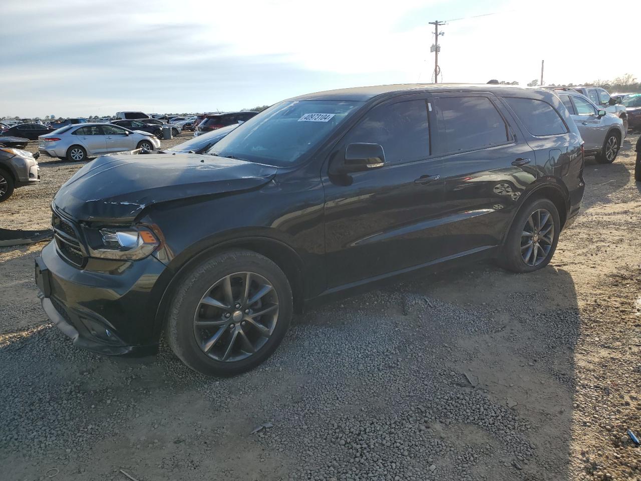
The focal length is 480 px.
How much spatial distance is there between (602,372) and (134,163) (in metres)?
3.40

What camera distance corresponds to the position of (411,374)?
3137 millimetres

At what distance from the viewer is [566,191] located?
189 inches

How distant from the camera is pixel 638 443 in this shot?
2.50 m

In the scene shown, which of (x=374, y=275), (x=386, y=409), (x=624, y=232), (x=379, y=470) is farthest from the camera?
(x=624, y=232)

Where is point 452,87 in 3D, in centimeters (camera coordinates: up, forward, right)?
(134, 419, 116)

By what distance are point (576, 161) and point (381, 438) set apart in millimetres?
3768

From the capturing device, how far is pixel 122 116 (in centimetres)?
3766

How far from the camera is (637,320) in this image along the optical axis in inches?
150

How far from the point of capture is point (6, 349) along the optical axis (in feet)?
11.3

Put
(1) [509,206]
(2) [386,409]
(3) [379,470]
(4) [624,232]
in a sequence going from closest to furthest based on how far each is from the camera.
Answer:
(3) [379,470] → (2) [386,409] → (1) [509,206] → (4) [624,232]

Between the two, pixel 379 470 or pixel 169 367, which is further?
pixel 169 367

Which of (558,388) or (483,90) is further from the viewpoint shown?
(483,90)

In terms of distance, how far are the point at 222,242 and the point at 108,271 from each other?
0.65 meters

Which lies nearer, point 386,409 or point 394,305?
point 386,409

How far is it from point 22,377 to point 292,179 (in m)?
2.17

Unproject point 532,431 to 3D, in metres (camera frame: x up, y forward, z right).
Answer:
(-1.04, 2.60, 1.15)

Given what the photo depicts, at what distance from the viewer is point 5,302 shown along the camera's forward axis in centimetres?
420

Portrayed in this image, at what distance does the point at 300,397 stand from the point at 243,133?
2.39 m

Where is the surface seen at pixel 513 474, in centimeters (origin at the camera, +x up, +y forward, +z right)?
(-113, 231, 93)

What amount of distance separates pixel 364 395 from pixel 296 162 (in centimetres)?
159

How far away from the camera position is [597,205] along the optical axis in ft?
25.5

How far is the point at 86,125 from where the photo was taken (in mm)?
18766
